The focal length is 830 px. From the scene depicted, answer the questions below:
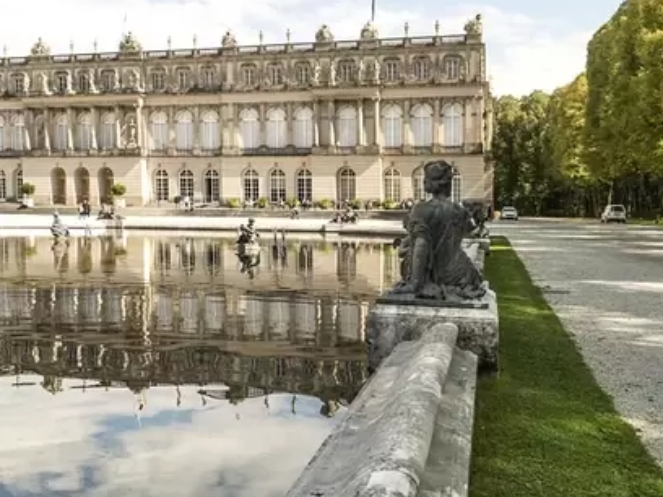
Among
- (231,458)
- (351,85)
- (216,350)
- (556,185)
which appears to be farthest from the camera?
(556,185)

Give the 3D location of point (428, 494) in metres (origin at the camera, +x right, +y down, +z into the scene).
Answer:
(0.39, 1.05, 3.80)

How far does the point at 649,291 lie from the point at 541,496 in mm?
10490

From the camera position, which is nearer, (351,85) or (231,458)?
(231,458)

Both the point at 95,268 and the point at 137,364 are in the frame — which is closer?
the point at 137,364

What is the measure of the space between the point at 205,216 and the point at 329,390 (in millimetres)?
42836

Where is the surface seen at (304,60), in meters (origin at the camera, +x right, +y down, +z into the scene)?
(-2.09, -13.95, 62.22)

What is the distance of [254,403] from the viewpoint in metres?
6.40

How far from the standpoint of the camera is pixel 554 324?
400 inches

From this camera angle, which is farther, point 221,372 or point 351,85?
point 351,85

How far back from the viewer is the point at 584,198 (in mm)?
76478

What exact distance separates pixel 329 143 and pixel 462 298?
56.0 metres

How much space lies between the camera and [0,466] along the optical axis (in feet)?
15.3

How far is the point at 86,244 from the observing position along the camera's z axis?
980 inches

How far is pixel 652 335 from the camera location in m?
9.90

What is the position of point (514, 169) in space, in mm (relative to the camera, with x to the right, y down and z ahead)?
(15879, -7225, 80035)

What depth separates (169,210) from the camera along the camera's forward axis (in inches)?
2105

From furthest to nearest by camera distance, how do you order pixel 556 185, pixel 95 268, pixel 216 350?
pixel 556 185 → pixel 95 268 → pixel 216 350

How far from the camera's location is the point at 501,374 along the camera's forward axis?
23.0 feet

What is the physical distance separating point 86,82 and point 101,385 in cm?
6187

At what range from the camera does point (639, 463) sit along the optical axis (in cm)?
507

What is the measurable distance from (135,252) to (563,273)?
1030cm

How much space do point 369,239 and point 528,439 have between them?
25029mm
